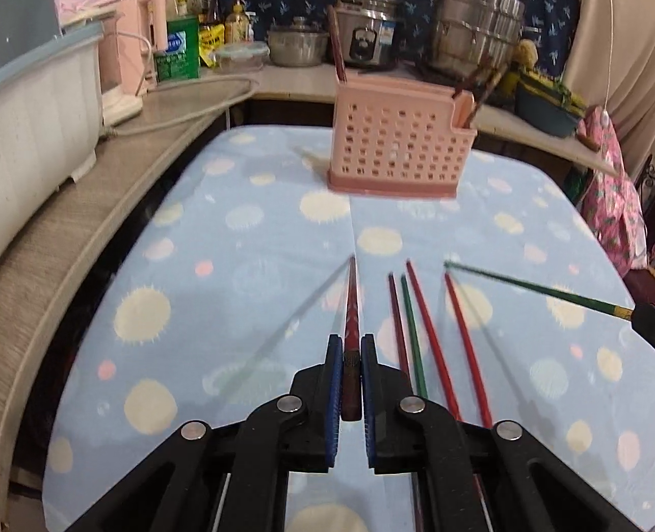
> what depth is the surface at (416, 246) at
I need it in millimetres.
~341 millimeters
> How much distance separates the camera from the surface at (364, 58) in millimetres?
~779 millimeters
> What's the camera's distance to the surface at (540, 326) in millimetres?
~272 millimeters
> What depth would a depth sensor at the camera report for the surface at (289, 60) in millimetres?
~764 millimeters
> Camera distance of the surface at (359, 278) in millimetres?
~305 millimeters
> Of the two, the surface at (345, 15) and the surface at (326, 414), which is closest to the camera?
the surface at (326, 414)
